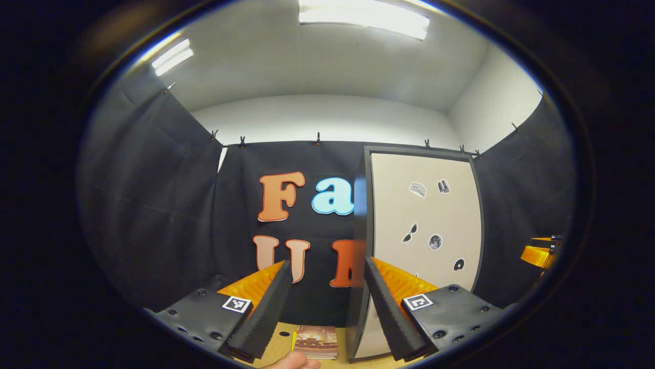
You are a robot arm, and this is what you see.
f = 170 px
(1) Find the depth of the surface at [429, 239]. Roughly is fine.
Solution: roughly 13 in
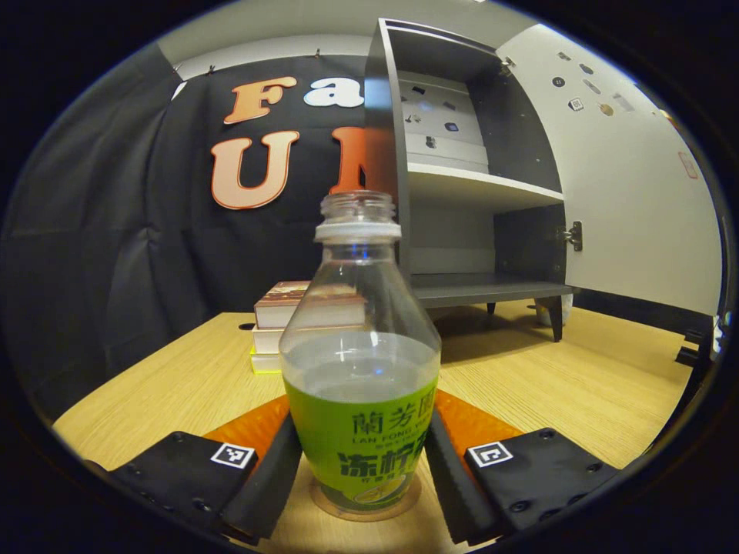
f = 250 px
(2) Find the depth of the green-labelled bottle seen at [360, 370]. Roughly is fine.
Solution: roughly 3 in
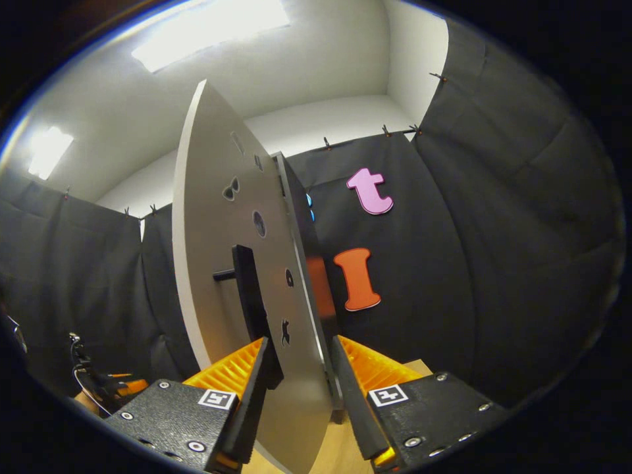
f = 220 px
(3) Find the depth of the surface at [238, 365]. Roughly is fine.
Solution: roughly 4 in
